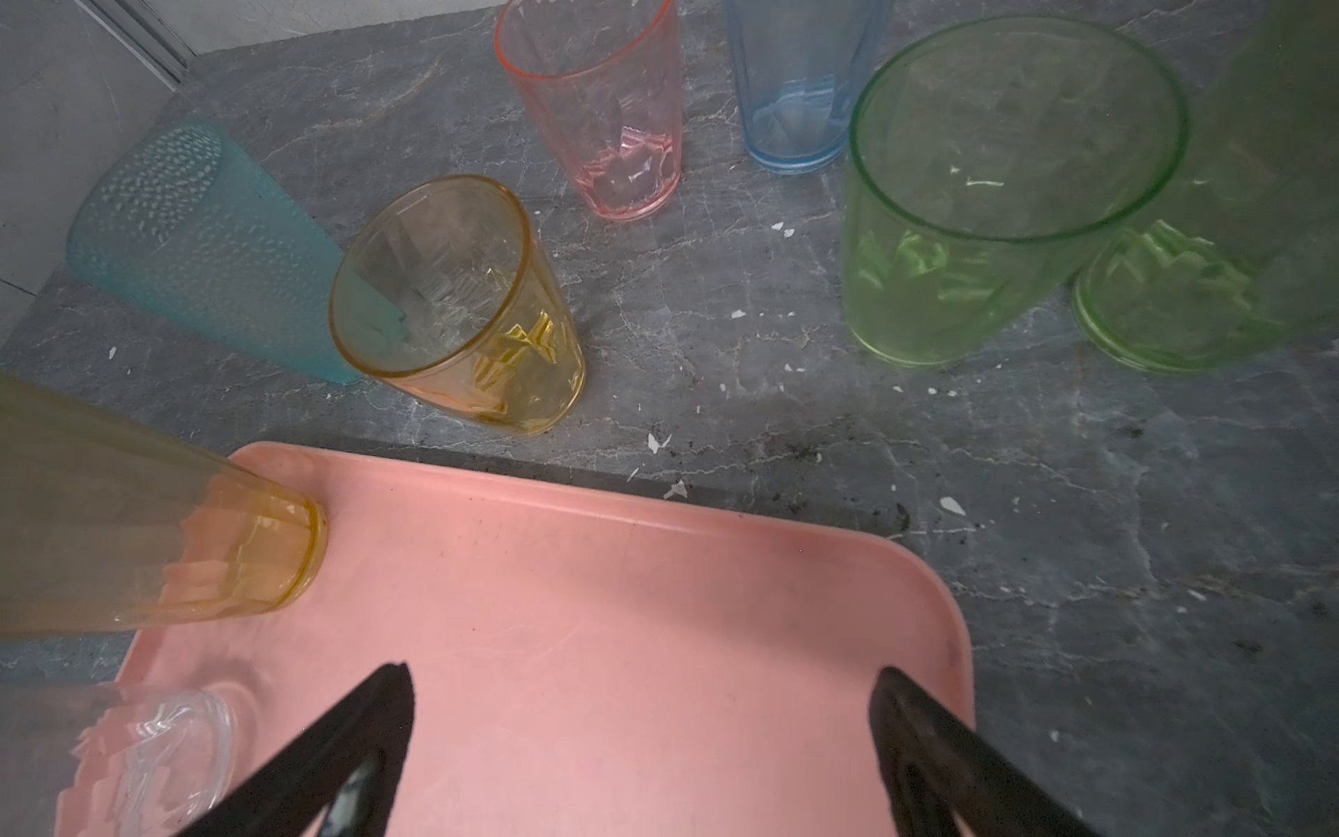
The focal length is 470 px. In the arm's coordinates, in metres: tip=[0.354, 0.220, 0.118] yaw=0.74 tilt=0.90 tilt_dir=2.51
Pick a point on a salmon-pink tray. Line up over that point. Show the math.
Salmon-pink tray: pixel (644, 652)
Spot straight below the gripper: (697, 661)
Error right in the image ≈ -0.021 m
Error up in the image ≈ 0.003 m
Image right, in the arm's axes = (cos(yaw), sin(yaw)) = (cos(0.74), sin(0.74)) = (0.738, 0.674)
Image up, in the arm's axes = (-sin(yaw), cos(yaw)) = (-0.674, 0.738)
Move = error right · image right + error up · image up = -0.021 · (0.738, 0.674) + 0.003 · (-0.674, 0.738) = (-0.018, -0.012) m
New position = tip + move = (0.354, 0.220) + (-0.018, -0.012) = (0.336, 0.208) m
Length of the move = √((-0.018)² + (-0.012)²) = 0.022 m
Lined up before moving (within 0.02 m)? 0.022 ≥ 0.02, so no
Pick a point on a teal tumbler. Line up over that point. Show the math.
Teal tumbler: pixel (192, 236)
Spot straight below the gripper: (697, 661)
Error right in the image ≈ -0.177 m
Error up in the image ≈ 0.144 m
Image right, in the arm's axes = (cos(yaw), sin(yaw)) = (cos(0.74), sin(0.74)) = (0.738, 0.674)
Image up, in the arm's axes = (-sin(yaw), cos(yaw)) = (-0.674, 0.738)
Move = error right · image right + error up · image up = -0.177 · (0.738, 0.674) + 0.144 · (-0.674, 0.738) = (-0.228, -0.013) m
New position = tip + move = (0.354, 0.220) + (-0.228, -0.013) = (0.126, 0.207) m
Length of the move = √((-0.228)² + (-0.013)²) = 0.228 m
Lined up before moving (within 0.02 m)? 0.228 ≥ 0.02, so no
